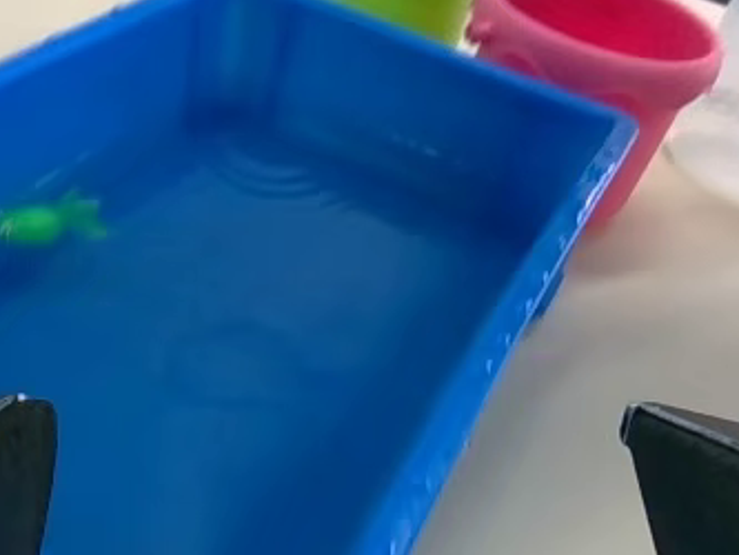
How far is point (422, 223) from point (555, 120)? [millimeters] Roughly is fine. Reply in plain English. It comes to 65 mm.
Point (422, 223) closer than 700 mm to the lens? yes
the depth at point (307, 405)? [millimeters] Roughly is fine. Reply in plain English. The camera is 258 mm from point (307, 405).
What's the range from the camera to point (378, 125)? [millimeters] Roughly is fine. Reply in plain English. 365 mm, roughly.
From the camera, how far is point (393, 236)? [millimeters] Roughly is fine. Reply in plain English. Around 352 mm.
